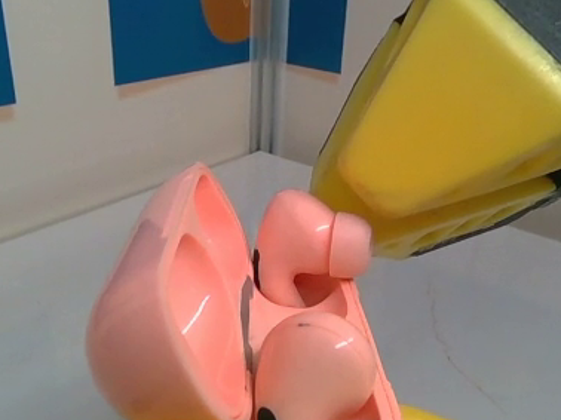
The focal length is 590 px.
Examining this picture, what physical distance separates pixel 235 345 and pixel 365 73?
0.090m

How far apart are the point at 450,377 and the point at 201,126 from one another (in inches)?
21.30

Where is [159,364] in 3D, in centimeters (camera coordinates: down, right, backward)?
(1.6, -1.3, -6.1)

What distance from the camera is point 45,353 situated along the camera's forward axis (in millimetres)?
447

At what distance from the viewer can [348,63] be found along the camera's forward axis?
33.08 inches

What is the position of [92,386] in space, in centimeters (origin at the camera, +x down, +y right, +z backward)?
(12.5, -13.3, -41.6)

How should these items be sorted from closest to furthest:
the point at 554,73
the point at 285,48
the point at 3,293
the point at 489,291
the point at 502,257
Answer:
the point at 554,73 < the point at 3,293 < the point at 489,291 < the point at 502,257 < the point at 285,48

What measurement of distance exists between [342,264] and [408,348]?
0.400 m

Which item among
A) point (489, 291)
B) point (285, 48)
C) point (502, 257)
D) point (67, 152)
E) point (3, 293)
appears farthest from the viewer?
point (285, 48)

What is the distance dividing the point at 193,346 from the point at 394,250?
0.068 meters

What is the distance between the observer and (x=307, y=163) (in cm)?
93.3

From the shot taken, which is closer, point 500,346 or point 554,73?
point 554,73

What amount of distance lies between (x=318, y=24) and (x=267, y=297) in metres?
0.807

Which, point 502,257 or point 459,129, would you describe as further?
point 502,257

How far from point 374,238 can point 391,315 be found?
41.8 cm

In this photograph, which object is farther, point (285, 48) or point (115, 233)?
point (285, 48)

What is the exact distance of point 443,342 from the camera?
18.92 inches

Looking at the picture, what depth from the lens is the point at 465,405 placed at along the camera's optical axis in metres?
0.410

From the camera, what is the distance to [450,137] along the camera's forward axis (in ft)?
0.307

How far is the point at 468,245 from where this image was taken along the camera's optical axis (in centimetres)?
64.5

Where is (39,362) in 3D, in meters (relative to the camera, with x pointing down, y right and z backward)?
(0.114, -0.179, -0.438)

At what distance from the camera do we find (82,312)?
1.639ft

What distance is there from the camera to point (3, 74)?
59.9cm
